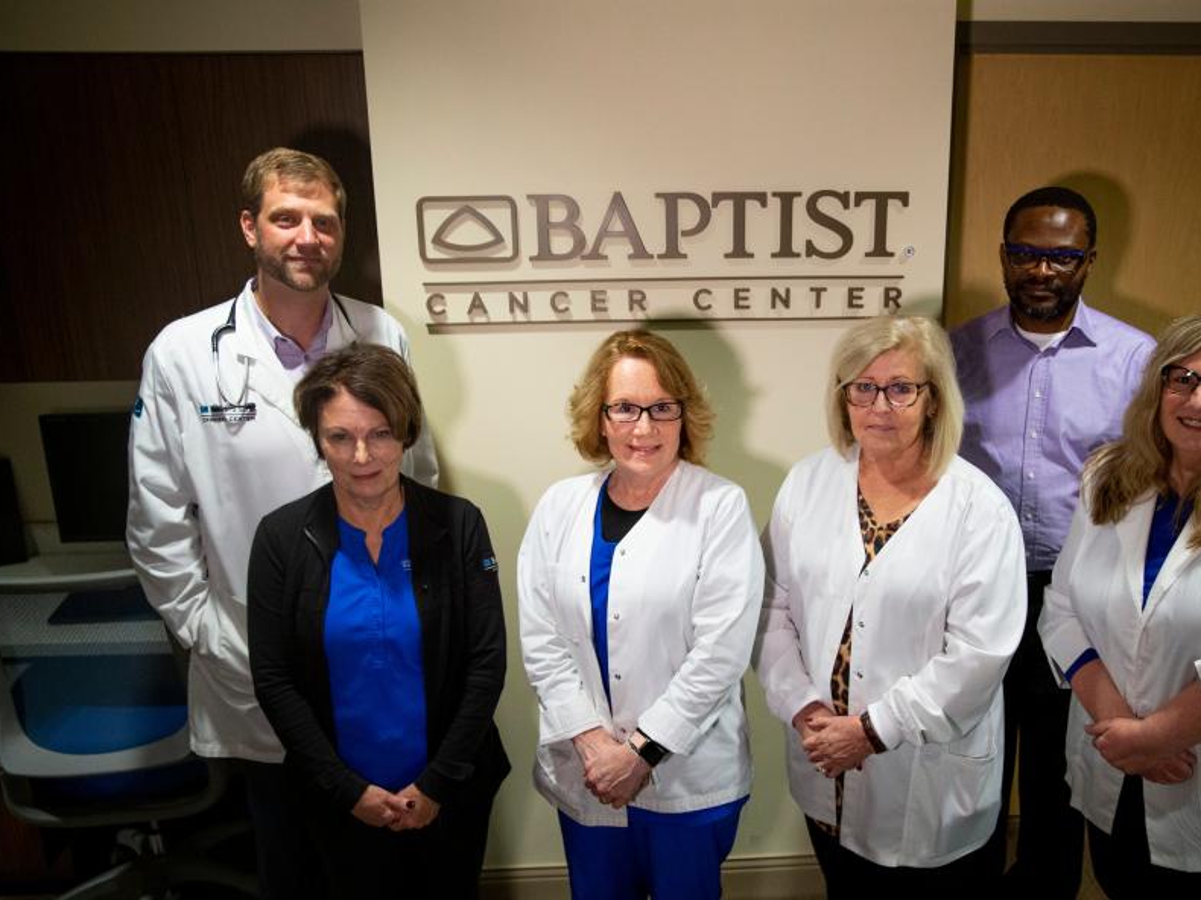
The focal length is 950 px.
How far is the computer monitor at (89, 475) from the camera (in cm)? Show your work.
Edges: (85, 411), (85, 543)
Physical span ≈ 35.4 cm
Span in pixels = 543 - 411 = 132 px
Distance from the camera = focal length × physical span / span in pixels = 950 × 35.4 / 132 = 254.8 cm
